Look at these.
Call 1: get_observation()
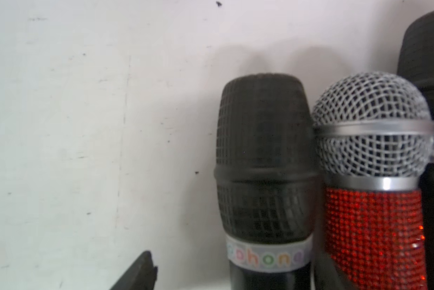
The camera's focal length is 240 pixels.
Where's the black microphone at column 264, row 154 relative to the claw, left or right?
Right
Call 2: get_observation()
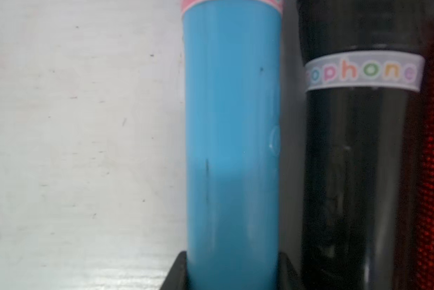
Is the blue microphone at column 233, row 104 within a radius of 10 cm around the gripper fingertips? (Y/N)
Y
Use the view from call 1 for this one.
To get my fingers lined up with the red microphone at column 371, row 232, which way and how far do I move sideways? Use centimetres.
Right by 5.4 cm
